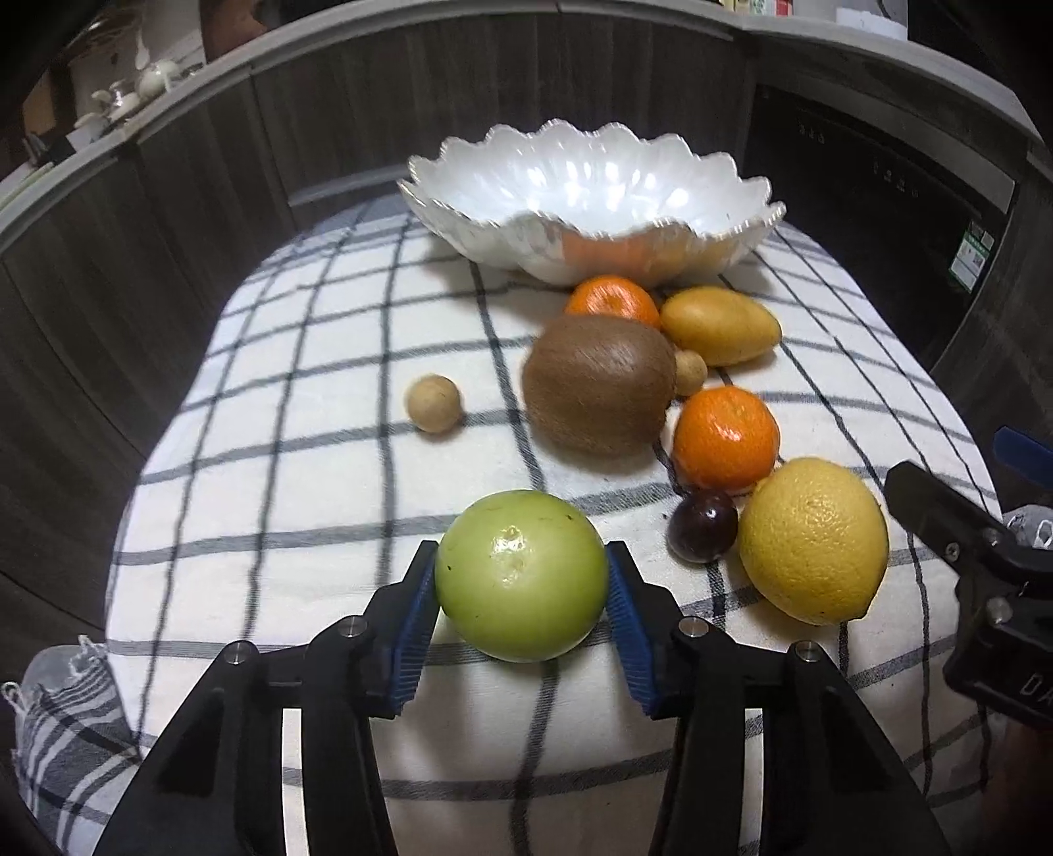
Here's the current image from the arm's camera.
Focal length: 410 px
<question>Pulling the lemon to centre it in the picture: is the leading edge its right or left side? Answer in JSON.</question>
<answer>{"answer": "left"}</answer>
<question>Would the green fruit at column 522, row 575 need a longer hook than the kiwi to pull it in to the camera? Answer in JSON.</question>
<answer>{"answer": "no"}</answer>
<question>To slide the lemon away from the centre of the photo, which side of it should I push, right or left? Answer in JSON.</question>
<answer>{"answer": "left"}</answer>
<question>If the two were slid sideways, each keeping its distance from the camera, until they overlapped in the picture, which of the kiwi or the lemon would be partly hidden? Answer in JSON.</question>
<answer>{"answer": "the kiwi"}</answer>
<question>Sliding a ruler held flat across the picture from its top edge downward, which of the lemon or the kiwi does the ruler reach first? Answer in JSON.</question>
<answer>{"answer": "the kiwi"}</answer>
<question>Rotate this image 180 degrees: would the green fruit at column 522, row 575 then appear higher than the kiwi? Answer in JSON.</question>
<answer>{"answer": "yes"}</answer>
